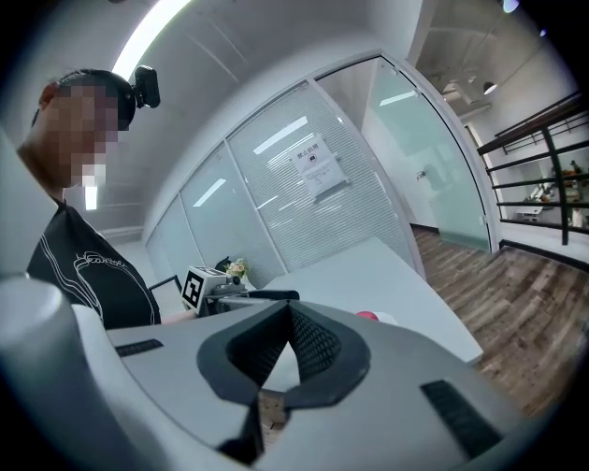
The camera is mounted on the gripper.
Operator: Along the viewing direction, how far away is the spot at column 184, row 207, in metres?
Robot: About 1.757 metres from the camera.
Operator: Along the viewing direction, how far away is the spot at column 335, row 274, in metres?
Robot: About 0.760 metres from the camera.
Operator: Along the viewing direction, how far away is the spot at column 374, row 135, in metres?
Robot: About 2.029 metres from the camera.
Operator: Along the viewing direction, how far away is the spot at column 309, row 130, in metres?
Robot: About 1.084 metres from the camera.
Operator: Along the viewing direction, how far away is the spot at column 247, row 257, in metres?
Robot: About 1.496 metres from the camera.
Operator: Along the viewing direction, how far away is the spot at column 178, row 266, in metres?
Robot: About 2.066 metres from the camera.
